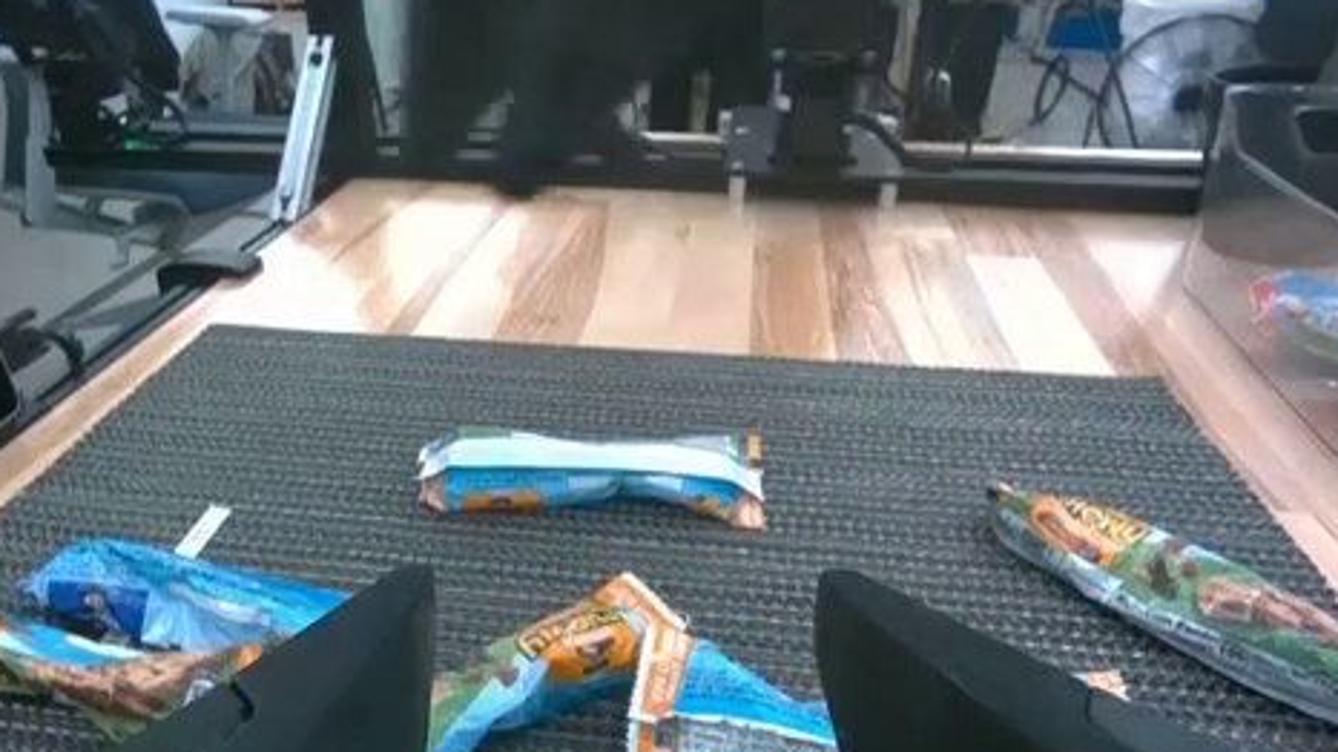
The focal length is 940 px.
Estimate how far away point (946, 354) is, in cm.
47.3
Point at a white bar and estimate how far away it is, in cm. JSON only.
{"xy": [590, 480], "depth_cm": 34.7}
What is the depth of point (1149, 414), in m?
0.416
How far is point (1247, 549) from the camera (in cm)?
33.1
